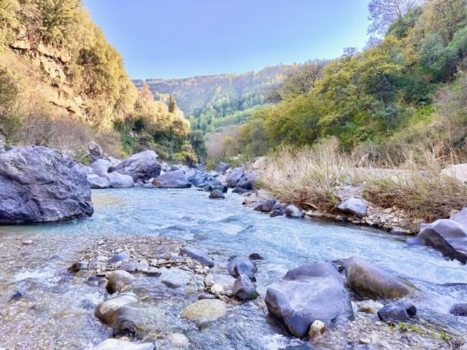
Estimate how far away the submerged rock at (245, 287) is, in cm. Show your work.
Endpoints: (232, 293), (258, 293)
Real span ≈ 19.8 cm
Apparent span = 258 - 232 = 26 px
Focal length ≈ 280 px
Distance from the camera = focal length · real span / apparent span = 280 · 19.8 / 26 = 213.2 cm
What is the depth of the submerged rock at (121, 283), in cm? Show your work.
Endpoints: (107, 278), (134, 278)
Real span ≈ 22.2 cm
Apparent span = 134 - 107 = 27 px
Distance from the camera = focal length · real span / apparent span = 280 · 22.2 / 27 = 230.2 cm
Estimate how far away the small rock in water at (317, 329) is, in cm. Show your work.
Endpoints: (316, 319), (316, 337)
Real span ≈ 10.7 cm
Apparent span = 337 - 319 = 18 px
Distance from the camera = focal length · real span / apparent span = 280 · 10.7 / 18 = 166.4 cm
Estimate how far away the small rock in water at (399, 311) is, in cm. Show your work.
Endpoints: (377, 312), (416, 311)
Real span ≈ 25.6 cm
Apparent span = √((416 - 377)² + (312 - 311)²) = 39 px
Distance from the camera = focal length · real span / apparent span = 280 · 25.6 / 39 = 183.8 cm
